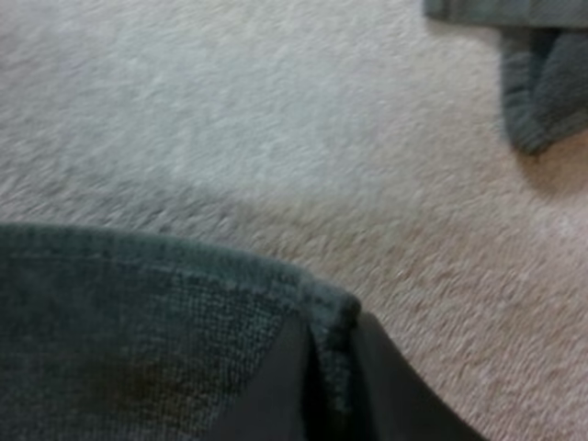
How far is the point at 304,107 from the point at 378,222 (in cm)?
6.7

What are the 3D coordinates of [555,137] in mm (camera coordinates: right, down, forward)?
(113, -41, 251)

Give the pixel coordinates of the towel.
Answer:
(119,322)

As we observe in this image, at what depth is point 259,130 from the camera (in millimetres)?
272

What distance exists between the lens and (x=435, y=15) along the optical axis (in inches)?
10.90

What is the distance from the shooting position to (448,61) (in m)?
0.275

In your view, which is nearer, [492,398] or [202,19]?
[492,398]

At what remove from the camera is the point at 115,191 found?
0.884ft

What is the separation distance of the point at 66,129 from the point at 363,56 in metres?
0.150

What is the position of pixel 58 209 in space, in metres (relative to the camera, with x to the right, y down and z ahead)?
(-0.116, -0.010, 0.269)

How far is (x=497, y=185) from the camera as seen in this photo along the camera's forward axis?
26.2cm

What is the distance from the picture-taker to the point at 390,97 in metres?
0.273

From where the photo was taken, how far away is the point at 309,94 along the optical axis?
27.5 cm

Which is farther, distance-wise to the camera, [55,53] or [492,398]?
[55,53]

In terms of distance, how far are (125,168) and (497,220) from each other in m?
0.178

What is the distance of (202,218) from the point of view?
265 mm

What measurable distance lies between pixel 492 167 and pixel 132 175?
17.1 centimetres
